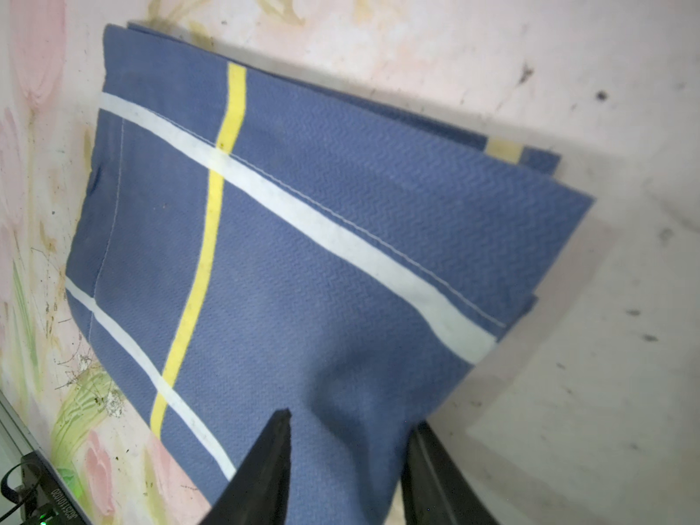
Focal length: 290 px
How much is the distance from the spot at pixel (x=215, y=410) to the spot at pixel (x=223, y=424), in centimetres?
Close to 0.7 centimetres.
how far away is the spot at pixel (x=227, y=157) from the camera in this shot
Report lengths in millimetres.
The camera is 113 millimetres from the spot at pixel (x=227, y=157).
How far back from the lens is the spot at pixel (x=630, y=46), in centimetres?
That's 6.5 centimetres.
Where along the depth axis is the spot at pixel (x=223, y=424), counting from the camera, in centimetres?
I'd estimate 13.1 centimetres.
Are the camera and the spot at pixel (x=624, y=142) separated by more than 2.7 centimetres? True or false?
True
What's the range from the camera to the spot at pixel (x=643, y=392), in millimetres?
71 millimetres or so.
